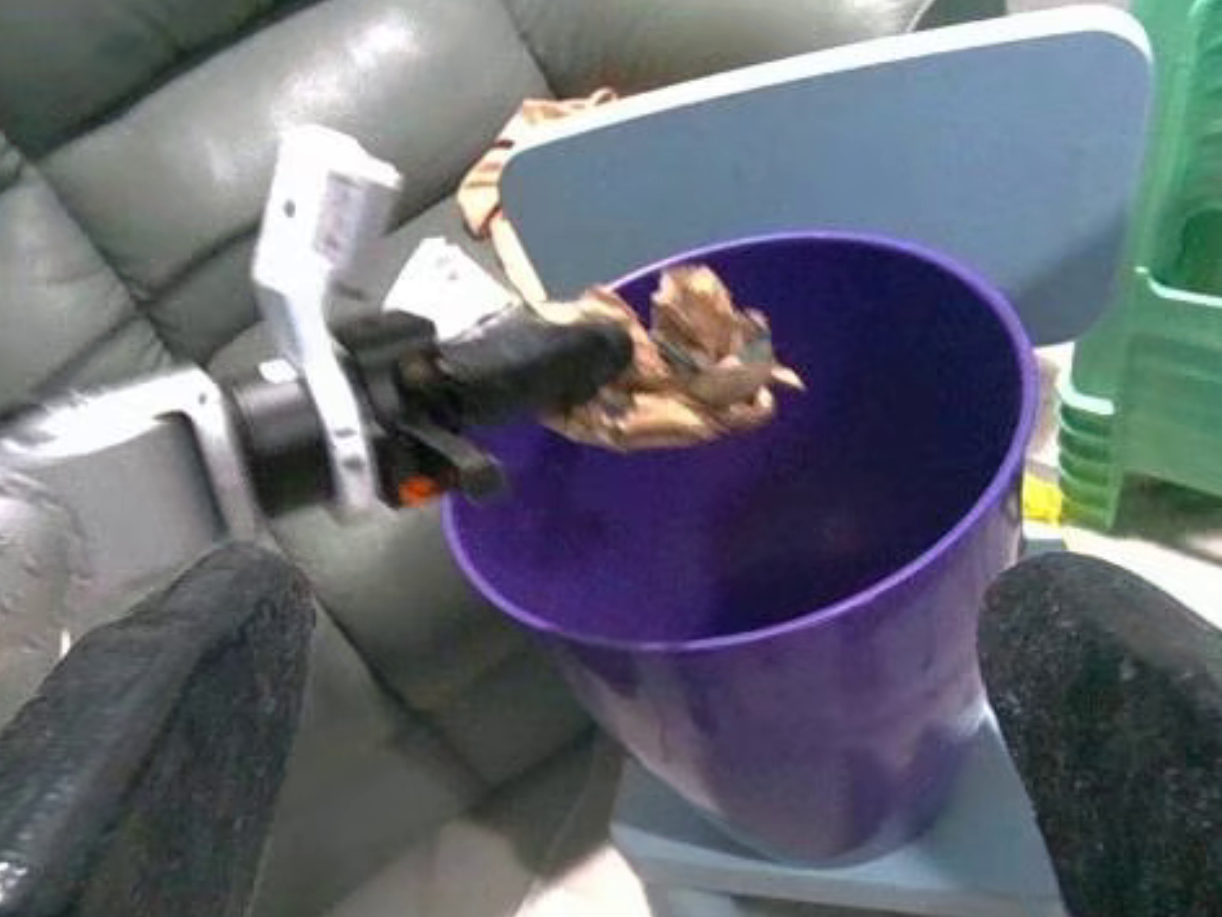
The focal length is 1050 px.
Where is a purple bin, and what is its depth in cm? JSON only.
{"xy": [842, 638], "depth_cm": 40.7}
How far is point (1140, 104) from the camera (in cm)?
53.5
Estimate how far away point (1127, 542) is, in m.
1.045
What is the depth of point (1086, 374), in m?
0.942
